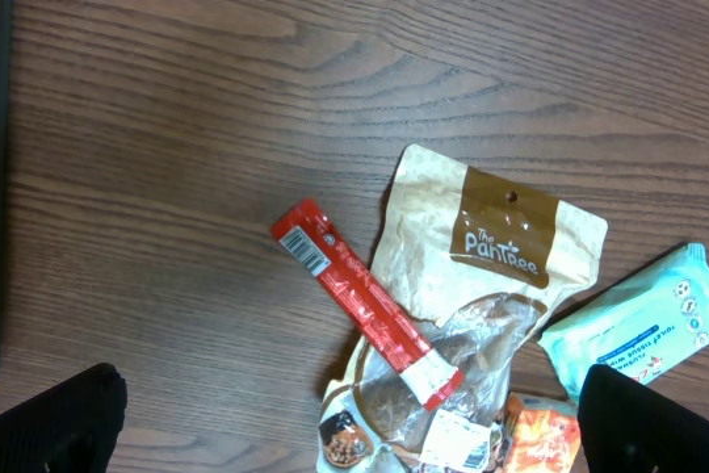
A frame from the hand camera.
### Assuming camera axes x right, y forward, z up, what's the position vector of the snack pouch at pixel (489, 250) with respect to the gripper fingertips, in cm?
(9.0, 17.0, 2.6)

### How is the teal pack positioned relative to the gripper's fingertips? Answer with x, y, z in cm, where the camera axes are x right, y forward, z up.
(21.7, 19.8, -2.2)

